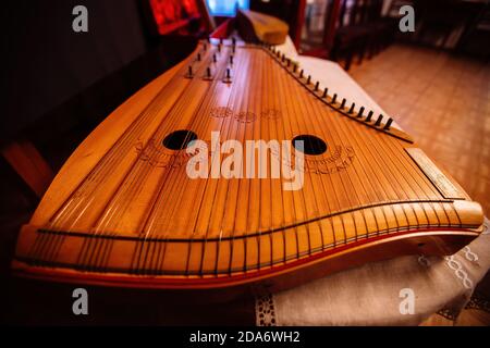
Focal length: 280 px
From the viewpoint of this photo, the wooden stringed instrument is 27.6 centimetres away.
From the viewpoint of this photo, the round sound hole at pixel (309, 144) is 36.7 centimetres away.
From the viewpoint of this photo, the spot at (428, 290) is 32.1 centimetres away.
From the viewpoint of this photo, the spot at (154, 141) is 35.3 centimetres away.
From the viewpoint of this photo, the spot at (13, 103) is 39.3 centimetres away.
